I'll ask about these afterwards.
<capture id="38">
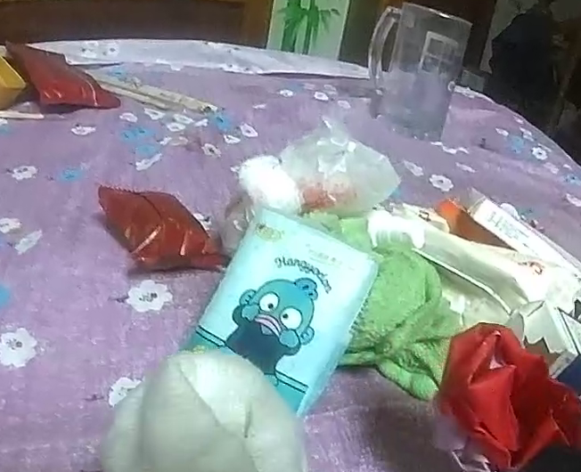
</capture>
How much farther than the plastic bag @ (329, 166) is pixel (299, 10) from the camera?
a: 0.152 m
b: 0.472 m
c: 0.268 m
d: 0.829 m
d
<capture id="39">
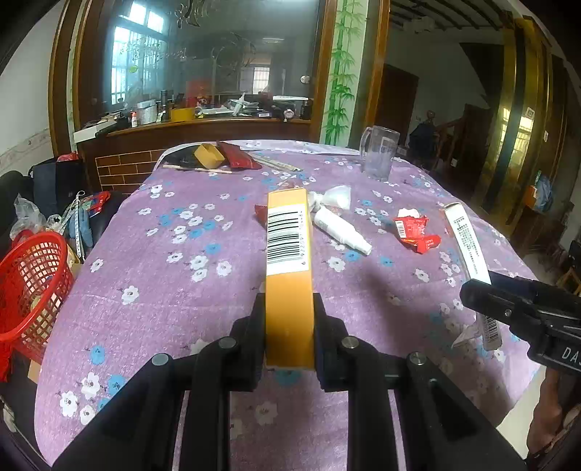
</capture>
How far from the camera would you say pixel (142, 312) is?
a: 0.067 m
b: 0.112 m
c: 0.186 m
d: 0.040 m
c
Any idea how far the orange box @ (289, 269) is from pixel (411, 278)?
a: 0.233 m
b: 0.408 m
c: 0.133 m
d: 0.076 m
a
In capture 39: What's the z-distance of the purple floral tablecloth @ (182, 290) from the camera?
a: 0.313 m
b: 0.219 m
b
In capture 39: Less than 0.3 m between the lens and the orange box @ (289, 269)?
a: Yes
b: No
a
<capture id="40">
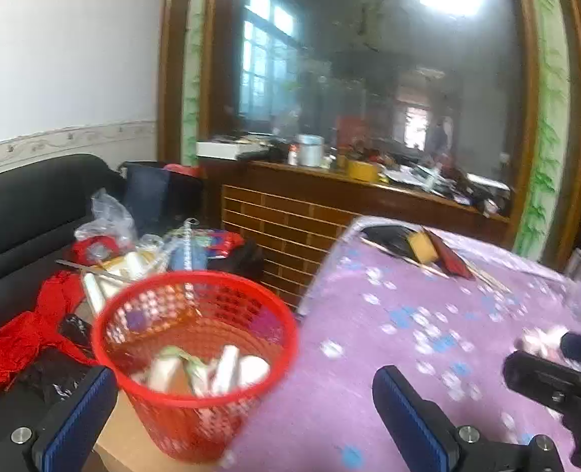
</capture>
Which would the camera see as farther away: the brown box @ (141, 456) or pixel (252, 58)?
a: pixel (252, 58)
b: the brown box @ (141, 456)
a
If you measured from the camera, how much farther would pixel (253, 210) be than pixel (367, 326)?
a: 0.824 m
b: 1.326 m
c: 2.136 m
a
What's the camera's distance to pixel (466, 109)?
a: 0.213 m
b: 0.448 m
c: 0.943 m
c
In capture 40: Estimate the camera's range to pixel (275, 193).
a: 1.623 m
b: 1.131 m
b
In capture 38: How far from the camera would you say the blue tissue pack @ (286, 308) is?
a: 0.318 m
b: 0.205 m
b
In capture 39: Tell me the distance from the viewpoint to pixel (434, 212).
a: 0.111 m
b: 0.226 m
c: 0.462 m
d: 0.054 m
c
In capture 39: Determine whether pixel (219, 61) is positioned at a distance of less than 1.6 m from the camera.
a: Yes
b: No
a
